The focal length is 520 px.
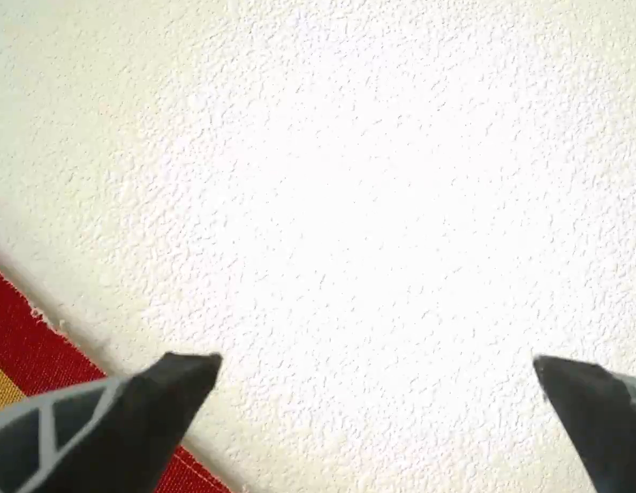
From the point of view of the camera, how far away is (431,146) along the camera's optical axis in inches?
11.73

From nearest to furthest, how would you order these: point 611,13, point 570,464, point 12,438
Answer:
point 12,438 → point 570,464 → point 611,13

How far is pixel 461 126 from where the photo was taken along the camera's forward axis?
0.980 feet

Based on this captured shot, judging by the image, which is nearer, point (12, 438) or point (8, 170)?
point (12, 438)

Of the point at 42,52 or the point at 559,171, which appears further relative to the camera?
the point at 42,52

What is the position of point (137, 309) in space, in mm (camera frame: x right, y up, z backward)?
(-101, -35, -294)

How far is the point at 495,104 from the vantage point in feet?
0.98

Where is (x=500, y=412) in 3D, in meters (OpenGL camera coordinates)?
(0.100, -0.093, -0.279)

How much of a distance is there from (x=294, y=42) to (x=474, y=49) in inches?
4.35

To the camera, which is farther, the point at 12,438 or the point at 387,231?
the point at 387,231

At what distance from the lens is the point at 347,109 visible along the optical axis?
0.992 ft

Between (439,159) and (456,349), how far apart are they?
10.9 centimetres

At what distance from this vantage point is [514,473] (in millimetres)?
275

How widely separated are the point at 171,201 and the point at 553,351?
233 millimetres

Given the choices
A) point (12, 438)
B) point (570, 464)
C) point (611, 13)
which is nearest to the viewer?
point (12, 438)

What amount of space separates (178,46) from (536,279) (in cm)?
25.3

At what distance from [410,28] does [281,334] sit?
0.649 feet

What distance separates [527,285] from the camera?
0.940 ft

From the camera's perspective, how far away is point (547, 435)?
10.90 inches

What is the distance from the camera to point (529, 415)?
0.913 ft

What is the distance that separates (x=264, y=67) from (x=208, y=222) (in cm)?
9.8

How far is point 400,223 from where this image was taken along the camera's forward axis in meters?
0.29

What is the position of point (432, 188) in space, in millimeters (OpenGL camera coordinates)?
(65, 33, -295)
